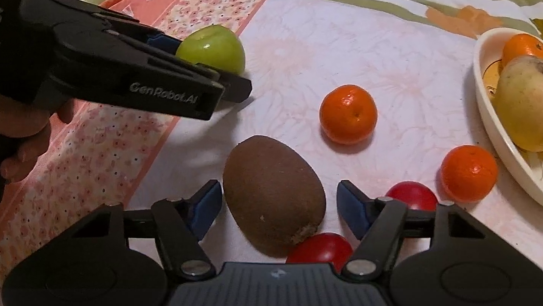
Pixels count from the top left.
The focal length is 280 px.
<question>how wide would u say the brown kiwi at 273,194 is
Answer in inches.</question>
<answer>~1.7 inches</answer>
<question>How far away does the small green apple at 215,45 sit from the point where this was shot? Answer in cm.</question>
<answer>~18.5 centimetres</answer>
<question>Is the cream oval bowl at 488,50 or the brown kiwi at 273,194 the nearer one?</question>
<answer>the brown kiwi</answer>
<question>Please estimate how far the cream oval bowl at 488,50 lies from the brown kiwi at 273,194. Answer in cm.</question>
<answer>~22.7 centimetres</answer>
